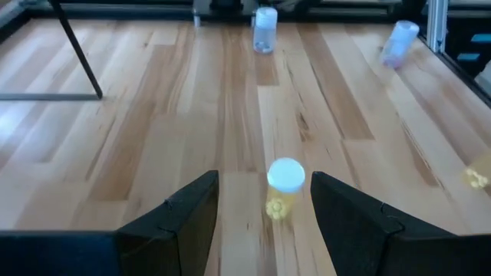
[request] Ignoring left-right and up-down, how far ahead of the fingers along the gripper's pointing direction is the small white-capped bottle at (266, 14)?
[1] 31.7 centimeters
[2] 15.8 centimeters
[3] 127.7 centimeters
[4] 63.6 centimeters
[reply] 1
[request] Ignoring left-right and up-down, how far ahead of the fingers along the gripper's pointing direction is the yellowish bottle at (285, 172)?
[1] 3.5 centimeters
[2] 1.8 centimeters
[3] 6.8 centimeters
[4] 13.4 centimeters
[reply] 3
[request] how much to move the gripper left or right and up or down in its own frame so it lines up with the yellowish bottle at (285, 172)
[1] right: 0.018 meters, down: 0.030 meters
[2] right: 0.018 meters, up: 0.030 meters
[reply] 1
